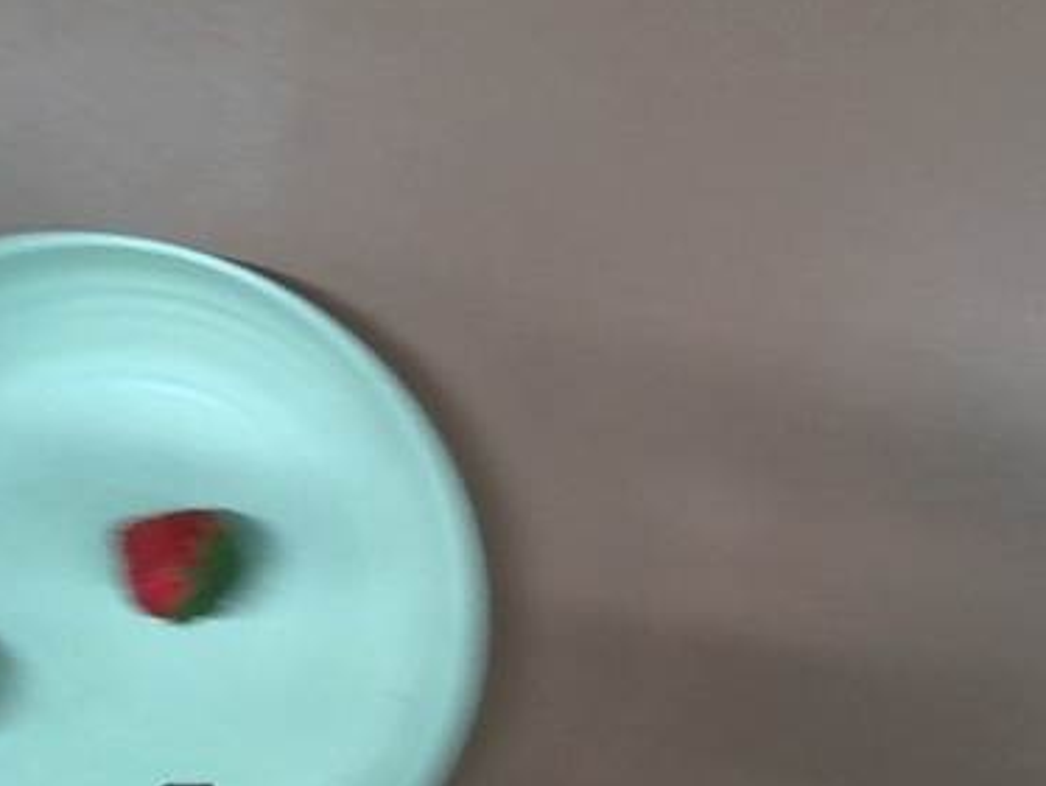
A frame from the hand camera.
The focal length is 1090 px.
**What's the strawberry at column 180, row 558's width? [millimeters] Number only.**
29

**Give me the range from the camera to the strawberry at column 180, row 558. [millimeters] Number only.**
286

